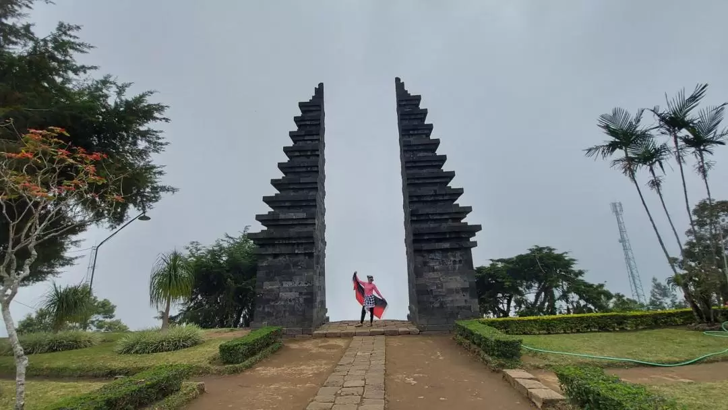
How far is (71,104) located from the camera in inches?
415

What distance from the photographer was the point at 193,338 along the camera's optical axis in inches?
419

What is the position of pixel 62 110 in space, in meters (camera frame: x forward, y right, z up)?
(10.34, -9.04, 2.84)

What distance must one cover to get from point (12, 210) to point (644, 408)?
16.5m

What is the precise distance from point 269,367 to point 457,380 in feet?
14.4

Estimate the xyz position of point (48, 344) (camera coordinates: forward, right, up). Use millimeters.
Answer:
(10961, -10029, -4442)

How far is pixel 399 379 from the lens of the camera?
6672 millimetres

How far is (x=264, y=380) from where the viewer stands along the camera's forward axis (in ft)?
23.3

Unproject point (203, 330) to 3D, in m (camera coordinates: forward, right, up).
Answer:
(13.73, -6.37, -4.97)

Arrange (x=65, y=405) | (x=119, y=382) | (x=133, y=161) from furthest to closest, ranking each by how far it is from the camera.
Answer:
(x=133, y=161)
(x=119, y=382)
(x=65, y=405)

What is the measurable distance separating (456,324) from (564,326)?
4.01 meters

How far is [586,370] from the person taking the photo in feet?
16.7

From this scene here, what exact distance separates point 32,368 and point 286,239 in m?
7.75

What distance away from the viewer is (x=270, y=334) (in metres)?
10.2

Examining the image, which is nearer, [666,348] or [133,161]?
[666,348]

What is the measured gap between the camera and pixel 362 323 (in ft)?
44.5

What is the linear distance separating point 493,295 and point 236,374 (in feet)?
60.9

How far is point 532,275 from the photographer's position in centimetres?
2169

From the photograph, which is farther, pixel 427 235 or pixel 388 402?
pixel 427 235

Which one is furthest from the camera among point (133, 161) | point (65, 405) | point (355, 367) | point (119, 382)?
point (133, 161)

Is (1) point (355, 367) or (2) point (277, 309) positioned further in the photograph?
(2) point (277, 309)

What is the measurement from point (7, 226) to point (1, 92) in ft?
14.4

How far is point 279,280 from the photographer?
520 inches
